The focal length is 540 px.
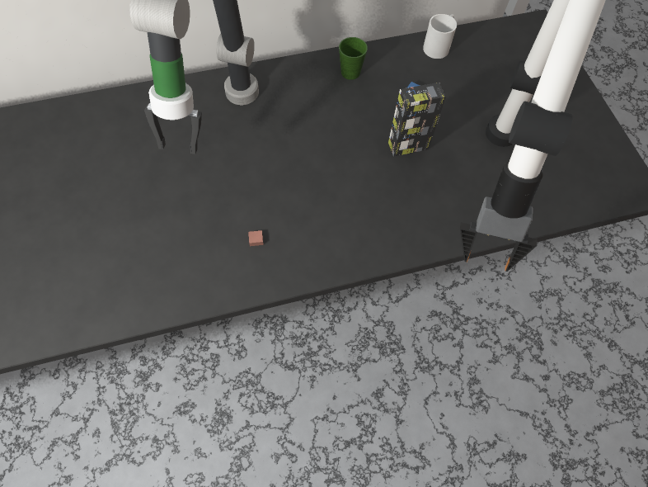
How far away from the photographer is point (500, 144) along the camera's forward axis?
1308 millimetres

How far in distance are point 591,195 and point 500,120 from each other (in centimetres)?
27.4

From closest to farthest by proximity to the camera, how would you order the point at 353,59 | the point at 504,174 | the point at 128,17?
the point at 504,174 < the point at 353,59 < the point at 128,17

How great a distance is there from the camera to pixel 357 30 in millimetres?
1669

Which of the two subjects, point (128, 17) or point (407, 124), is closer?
point (407, 124)

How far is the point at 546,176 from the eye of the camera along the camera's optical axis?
1.28 metres

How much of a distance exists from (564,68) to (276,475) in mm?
1381

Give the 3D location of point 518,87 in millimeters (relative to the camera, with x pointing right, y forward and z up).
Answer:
(417, 1155, 334)

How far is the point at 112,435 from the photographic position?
1668mm

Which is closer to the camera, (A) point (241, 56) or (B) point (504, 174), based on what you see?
(B) point (504, 174)

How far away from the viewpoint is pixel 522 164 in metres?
0.77

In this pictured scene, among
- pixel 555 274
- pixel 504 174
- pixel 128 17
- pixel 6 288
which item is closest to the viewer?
pixel 504 174

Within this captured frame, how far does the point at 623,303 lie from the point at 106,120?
177.4 cm

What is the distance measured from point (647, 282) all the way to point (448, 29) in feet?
3.99

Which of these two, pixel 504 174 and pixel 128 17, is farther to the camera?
pixel 128 17

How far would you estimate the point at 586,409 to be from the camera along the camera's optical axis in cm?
174.5

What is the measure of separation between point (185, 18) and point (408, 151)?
2.051 ft

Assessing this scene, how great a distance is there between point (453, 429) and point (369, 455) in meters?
0.28

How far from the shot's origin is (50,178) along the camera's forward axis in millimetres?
1242

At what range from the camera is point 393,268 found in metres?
1.17

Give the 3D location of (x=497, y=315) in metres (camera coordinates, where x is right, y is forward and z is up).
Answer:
(0.603, 1.879, -0.251)

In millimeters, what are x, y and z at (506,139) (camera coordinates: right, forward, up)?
(436, 1290, 249)

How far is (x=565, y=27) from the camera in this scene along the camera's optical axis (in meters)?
0.74
